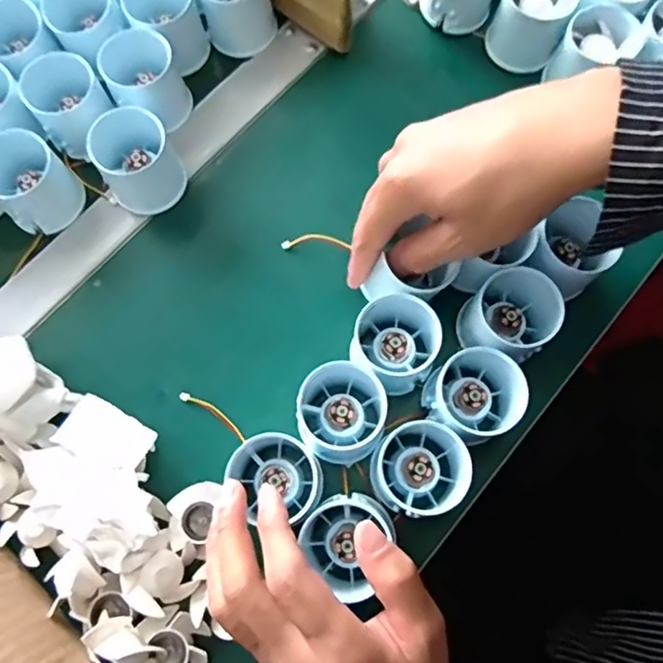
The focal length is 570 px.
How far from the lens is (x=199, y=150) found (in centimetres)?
43.3

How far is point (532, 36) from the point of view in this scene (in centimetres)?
42.0

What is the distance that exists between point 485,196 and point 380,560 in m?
0.184

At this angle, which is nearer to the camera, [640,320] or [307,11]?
[307,11]

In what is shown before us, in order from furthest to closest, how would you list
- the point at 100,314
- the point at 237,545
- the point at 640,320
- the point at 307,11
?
the point at 640,320
the point at 307,11
the point at 100,314
the point at 237,545

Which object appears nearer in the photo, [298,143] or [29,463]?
[29,463]

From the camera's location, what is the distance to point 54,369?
38.1 centimetres

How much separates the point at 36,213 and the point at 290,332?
19.8 cm

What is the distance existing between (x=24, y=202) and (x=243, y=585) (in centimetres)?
29.7

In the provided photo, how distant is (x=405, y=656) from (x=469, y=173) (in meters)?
0.233

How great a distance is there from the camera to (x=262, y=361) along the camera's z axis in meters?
0.391

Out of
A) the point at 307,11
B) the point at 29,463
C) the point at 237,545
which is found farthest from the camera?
the point at 307,11

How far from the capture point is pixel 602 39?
1.359ft

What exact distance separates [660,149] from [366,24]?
303 millimetres

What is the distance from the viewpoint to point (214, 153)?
1.429 ft

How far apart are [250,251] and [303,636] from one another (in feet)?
0.834

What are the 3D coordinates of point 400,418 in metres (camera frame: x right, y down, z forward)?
(0.045, 0.057, 0.374)

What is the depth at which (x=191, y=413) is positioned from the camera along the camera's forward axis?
1.229 feet

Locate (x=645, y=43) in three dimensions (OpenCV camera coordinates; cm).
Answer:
(22.1, -20.3, 40.3)

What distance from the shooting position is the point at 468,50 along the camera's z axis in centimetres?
46.4

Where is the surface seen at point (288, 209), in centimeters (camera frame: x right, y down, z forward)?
(-3.2, -9.0, 42.4)

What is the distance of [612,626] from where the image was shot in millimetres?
474
